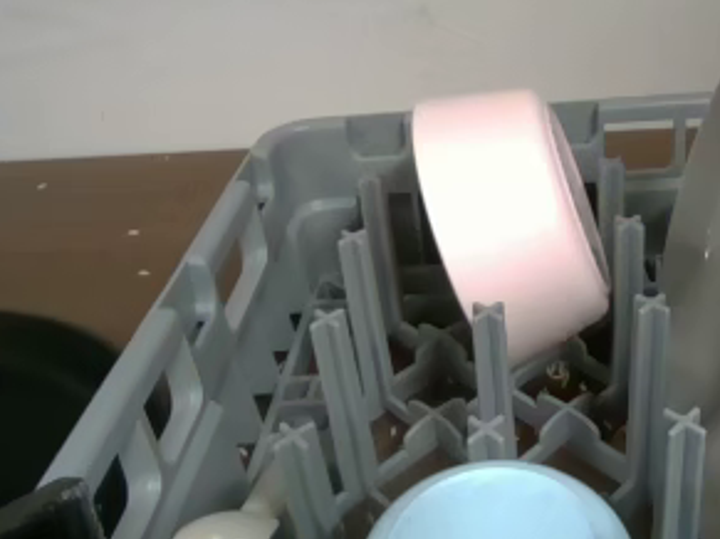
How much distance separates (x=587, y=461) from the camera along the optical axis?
31.3 centimetres

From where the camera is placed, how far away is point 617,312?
1.045 feet

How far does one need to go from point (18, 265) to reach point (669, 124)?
1.337 feet

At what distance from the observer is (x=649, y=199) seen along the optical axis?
397 millimetres

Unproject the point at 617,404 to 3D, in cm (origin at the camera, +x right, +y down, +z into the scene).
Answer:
(10.9, 5.7, 32.9)

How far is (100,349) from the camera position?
0.410 meters

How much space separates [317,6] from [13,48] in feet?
0.797

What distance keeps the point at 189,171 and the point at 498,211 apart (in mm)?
397

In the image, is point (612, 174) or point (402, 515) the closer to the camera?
point (402, 515)

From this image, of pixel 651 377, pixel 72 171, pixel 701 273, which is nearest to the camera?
pixel 651 377

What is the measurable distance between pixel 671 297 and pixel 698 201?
43mm

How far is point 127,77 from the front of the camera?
0.653 meters

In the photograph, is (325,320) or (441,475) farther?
(325,320)

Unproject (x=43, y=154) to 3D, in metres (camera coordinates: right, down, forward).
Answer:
(-0.257, -0.096, 0.703)

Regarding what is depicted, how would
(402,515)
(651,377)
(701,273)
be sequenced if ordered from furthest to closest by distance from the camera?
(701,273) > (651,377) > (402,515)

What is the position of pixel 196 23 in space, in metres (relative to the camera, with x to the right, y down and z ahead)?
(-0.119, -0.185, 0.618)

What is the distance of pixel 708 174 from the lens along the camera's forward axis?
1.025 feet

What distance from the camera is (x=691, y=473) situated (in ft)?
0.701

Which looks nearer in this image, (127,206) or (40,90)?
(127,206)

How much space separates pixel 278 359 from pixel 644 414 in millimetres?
186

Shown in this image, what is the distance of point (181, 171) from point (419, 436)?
14.79 inches

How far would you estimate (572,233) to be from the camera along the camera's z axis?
283 millimetres

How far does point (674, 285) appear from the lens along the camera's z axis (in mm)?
327
